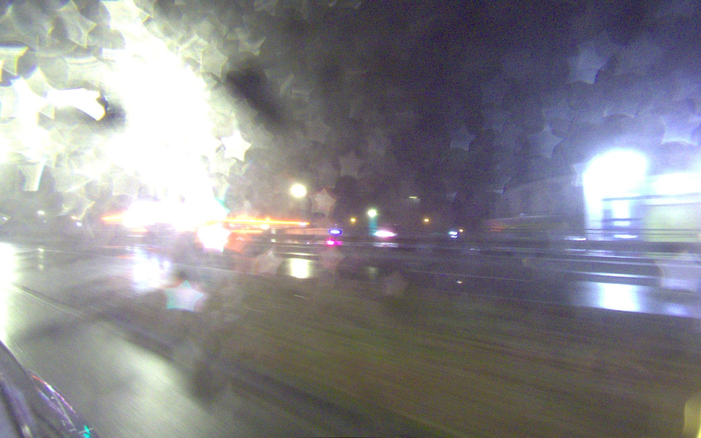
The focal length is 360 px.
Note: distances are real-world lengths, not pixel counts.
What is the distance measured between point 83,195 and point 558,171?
40.3m

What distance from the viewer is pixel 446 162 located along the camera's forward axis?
1582 cm

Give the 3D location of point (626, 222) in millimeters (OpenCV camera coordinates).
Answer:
(17973, 306, 23278)

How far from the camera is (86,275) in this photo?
1116 centimetres

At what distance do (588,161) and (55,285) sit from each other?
87.9 feet

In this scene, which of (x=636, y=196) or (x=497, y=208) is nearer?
(x=636, y=196)

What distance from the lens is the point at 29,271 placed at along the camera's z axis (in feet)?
42.1

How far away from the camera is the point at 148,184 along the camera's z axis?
28592 millimetres

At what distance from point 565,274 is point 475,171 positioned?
16.7ft

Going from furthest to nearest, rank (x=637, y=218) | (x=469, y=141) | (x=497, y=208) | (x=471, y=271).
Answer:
(x=497, y=208) → (x=637, y=218) → (x=469, y=141) → (x=471, y=271)

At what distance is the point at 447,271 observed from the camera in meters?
12.1

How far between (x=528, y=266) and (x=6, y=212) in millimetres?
51406

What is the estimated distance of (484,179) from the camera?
14.9 m

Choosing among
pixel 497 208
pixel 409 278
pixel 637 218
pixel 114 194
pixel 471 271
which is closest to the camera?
pixel 409 278

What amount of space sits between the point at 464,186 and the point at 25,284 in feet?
51.9

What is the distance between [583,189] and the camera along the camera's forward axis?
2359 centimetres

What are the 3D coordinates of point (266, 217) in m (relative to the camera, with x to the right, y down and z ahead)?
(-4.71, -0.03, 21.75)

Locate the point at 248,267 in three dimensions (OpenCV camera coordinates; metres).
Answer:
(-3.63, 1.82, 13.65)

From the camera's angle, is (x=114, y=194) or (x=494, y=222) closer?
(x=494, y=222)

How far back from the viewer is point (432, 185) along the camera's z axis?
16756mm

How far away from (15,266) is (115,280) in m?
6.98

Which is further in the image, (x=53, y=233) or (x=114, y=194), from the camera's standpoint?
(x=53, y=233)

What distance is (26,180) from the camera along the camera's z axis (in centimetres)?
3165
